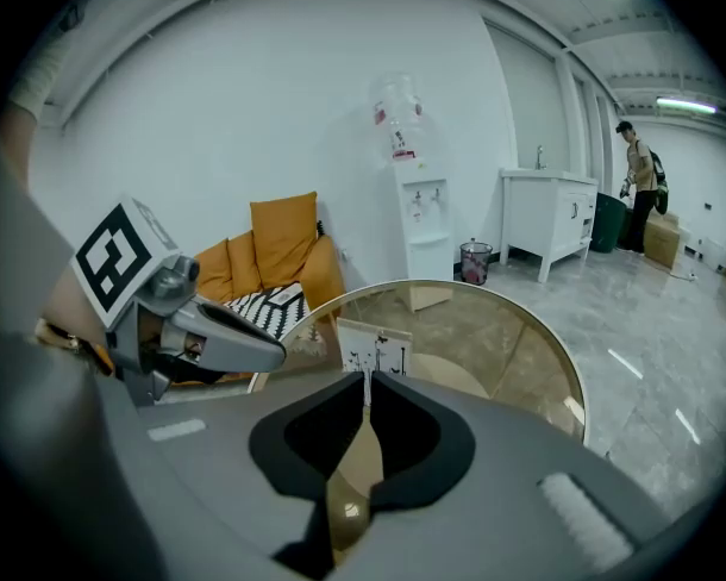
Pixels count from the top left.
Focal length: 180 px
> I need to know: is the point at column 405, row 179 nearer the camera than the point at column 354, row 193 is?
A: Yes
B: No
A: Yes
> Where along the depth axis is the point at column 385, row 239, counting from the camera?
A: 110.4 cm
B: 54.1 cm
A: 110.4 cm
> Of the two, the point at column 214, row 239 and the point at column 464, row 280, which is closest to the camera?
A: the point at column 214, row 239
B: the point at column 464, row 280
A: the point at column 214, row 239
> Tell me if the point at column 439, row 133 is nearer to the camera than 170 cm.
A: Yes
B: No
A: Yes
> What's the range from the camera to the point at column 446, row 160?
A: 92.5 cm
B: 174.9 cm
A: 92.5 cm
> What distance separates the point at column 385, row 239 from the point at column 439, row 133?
A: 77.9 cm
B: 27.1 cm
C: 54.8 cm
D: 38.5 cm
A: 77.9 cm
